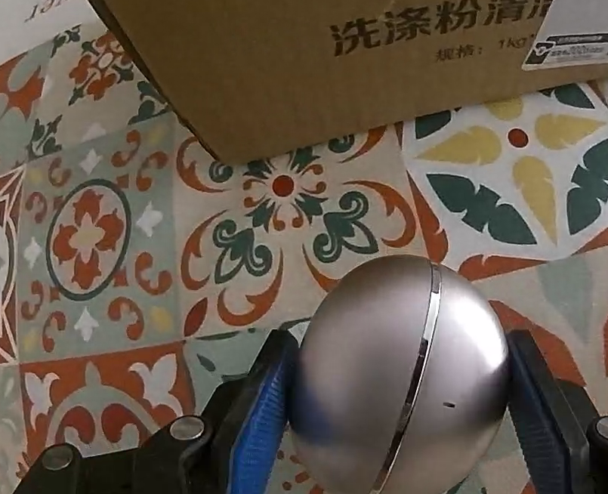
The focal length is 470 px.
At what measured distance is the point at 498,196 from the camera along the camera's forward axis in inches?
6.24

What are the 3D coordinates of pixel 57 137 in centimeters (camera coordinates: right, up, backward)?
(-13.3, 5.4, -21.7)

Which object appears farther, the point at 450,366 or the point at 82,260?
the point at 82,260

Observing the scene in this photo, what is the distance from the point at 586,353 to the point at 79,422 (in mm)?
198

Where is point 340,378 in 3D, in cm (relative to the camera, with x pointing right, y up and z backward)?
(0.7, -2.9, -9.9)

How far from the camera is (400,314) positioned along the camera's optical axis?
99 millimetres

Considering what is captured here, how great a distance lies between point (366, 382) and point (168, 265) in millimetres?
109

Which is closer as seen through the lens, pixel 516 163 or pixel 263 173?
pixel 516 163

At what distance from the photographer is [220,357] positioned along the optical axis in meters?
0.164

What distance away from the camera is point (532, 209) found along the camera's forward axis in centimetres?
15.4

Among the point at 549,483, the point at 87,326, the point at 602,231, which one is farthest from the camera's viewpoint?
the point at 87,326

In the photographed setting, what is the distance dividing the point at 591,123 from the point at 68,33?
0.295m

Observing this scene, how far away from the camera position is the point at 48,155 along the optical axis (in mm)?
214

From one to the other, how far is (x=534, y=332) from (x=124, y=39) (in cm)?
15.6

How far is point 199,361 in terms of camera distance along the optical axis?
0.165m

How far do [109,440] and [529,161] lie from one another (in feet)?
0.653

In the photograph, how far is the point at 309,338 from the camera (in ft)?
0.355

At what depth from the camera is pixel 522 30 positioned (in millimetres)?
124

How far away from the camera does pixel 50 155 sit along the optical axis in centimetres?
21.4

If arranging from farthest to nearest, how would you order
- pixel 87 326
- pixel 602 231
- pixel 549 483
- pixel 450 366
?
pixel 87 326, pixel 602 231, pixel 450 366, pixel 549 483

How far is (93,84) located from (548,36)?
0.219m

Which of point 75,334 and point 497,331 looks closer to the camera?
point 497,331

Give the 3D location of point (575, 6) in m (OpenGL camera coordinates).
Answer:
(0.082, 0.076, -0.113)
